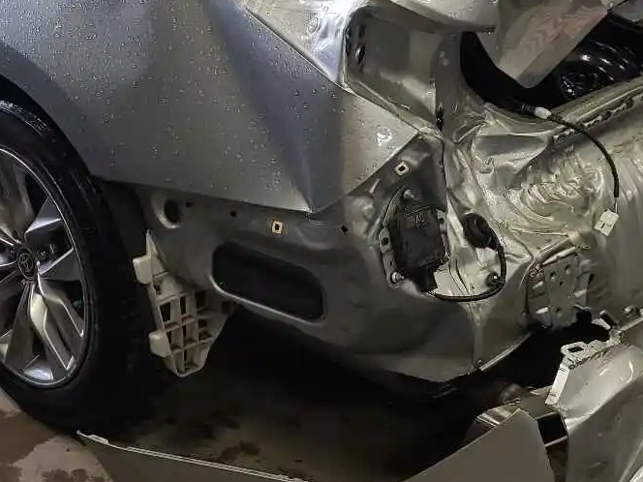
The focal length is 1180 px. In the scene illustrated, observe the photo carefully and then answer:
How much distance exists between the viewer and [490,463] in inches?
63.8

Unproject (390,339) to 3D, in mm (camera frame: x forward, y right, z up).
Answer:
(1823, 104, -148)

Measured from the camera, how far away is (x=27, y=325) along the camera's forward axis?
2.38 m

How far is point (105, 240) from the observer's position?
2087mm

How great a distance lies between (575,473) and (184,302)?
0.77 m

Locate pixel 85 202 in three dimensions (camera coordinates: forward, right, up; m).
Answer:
(2.08, -0.42, 0.07)

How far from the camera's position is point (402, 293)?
1.75 metres

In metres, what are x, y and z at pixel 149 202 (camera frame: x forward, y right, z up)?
(2.02, -0.30, 0.07)

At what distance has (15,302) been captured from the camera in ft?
8.04

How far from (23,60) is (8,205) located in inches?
14.8

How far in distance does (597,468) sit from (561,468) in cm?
5

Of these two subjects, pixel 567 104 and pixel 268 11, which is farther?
pixel 567 104

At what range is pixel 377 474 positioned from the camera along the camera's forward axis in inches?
91.7

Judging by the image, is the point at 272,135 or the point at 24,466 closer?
the point at 272,135

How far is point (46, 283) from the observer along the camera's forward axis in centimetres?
228

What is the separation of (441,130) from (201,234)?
0.45m

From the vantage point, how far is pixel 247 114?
176 centimetres

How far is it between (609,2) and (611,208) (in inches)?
13.6

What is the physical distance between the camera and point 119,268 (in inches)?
82.9

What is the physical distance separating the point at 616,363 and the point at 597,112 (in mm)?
508
